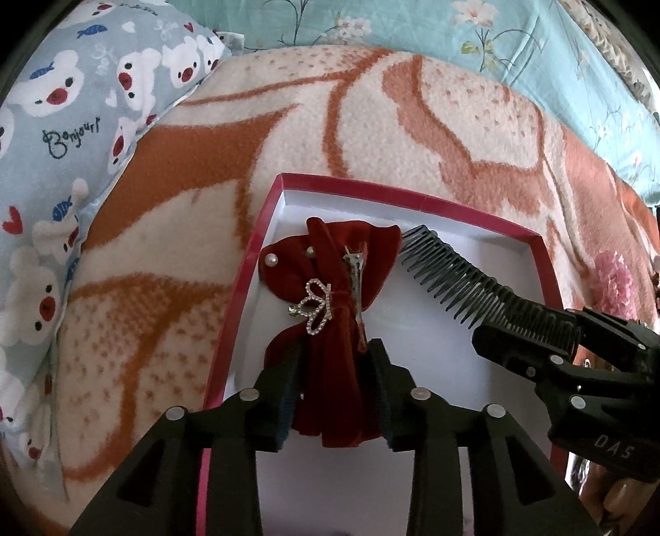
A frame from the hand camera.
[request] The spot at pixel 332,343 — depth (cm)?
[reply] 11.3 cm
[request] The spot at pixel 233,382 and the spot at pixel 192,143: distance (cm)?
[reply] 21.1 cm
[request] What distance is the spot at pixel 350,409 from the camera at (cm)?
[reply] 10.0 cm
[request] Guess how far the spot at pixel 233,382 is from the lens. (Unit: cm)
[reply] 11.3 cm
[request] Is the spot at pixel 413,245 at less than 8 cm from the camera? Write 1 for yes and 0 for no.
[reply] 0
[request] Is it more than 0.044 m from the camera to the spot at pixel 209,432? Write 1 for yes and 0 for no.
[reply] 1
